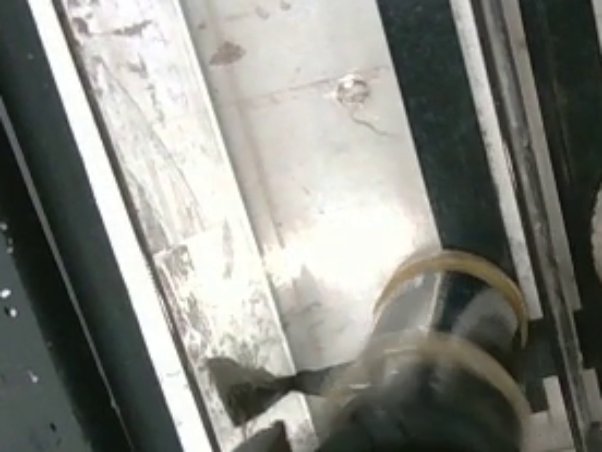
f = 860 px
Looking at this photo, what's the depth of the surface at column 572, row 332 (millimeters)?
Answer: 220 mm
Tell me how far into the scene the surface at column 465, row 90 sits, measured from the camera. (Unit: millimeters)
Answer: 215 mm
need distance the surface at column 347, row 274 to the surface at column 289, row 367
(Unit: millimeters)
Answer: 33 mm
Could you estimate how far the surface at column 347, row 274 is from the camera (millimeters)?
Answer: 233 mm
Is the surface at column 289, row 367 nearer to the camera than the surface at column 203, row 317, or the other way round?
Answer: the surface at column 203, row 317
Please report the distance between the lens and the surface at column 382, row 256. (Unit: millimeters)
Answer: 229 mm
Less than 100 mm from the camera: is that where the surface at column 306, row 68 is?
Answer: nope
